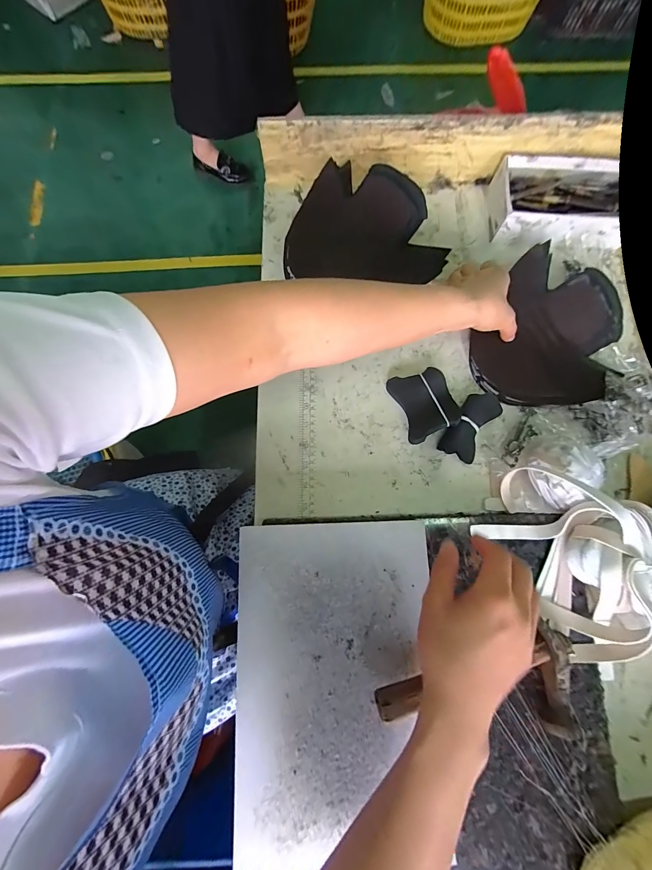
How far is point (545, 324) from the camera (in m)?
0.39
